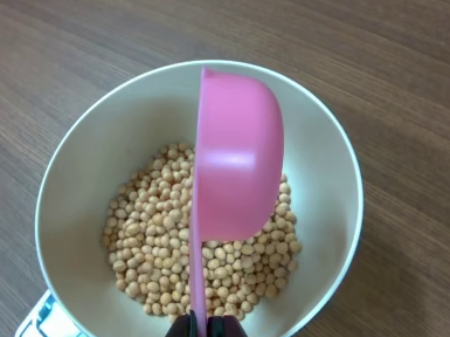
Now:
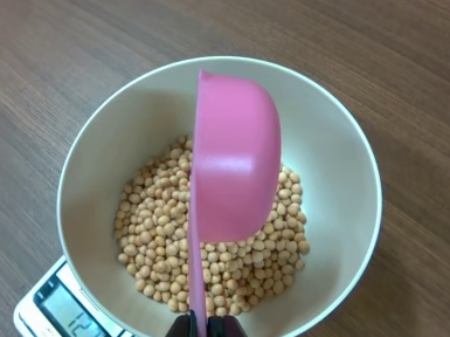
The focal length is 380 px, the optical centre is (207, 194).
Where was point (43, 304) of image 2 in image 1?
[42, 327]
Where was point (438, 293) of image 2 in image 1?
[447, 283]
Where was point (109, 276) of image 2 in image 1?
[97, 296]
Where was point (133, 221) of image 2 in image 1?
[121, 236]
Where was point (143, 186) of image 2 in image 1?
[128, 200]
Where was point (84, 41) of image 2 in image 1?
[70, 62]
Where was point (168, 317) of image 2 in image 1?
[161, 329]
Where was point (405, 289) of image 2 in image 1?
[410, 282]
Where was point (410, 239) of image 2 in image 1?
[412, 228]
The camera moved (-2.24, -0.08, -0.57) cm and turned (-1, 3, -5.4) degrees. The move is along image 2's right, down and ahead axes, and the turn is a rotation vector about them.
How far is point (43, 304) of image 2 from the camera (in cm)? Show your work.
Match in image 1: (42, 327)
Lens distortion: small
With the camera's turn undone = (42, 327) rotated by (1, -3, 5.4) degrees = (7, 306)
Shift in x = 7 - 43 = -36 px
Pixels from centre = 7 - 207 = -200 px
Depth = (focal length * move right - pixels from centre * move ahead) / shift = (380 * (-2.24) - (-200) * (-0.57)) / (-36) = (-851.2 - 114) / (-36) = -965.2 / (-36) = 26.8 cm
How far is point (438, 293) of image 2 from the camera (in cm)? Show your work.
Match in image 1: (447, 283)
Lens distortion: small
With the camera's turn undone = (447, 283) rotated by (1, -3, 5.4) degrees = (410, 294)
Shift in x = 410 - 438 = -28 px
Pixels from centre = 410 - 207 = 203 px
Depth = (focal length * move right - pixels from centre * move ahead) / shift = (380 * (-2.24) - 203 * (-0.57)) / (-28) = (-851.2 - (-115.71)) / (-28) = -735.49 / (-28) = 26.3 cm
